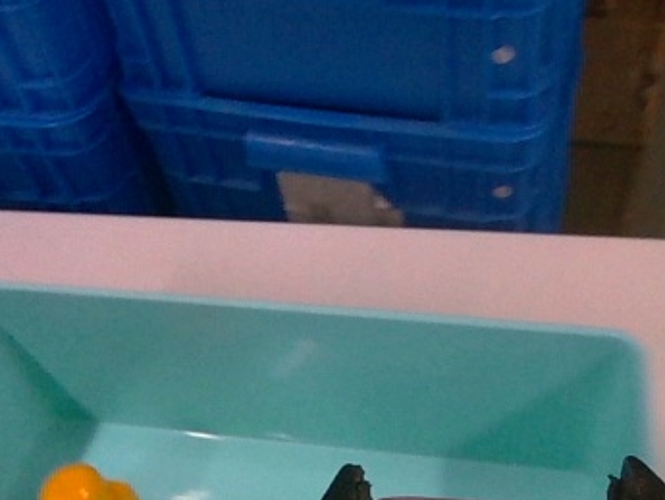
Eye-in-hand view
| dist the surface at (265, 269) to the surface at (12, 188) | 24.8 centimetres |
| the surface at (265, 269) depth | 51.3 centimetres |
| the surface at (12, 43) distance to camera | 54.9 centimetres |
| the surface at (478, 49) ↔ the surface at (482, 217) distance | 13.3 centimetres |
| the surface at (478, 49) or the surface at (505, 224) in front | The surface at (478, 49) |
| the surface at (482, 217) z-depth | 56.8 centimetres |
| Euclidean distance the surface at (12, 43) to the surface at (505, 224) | 35.7 centimetres |
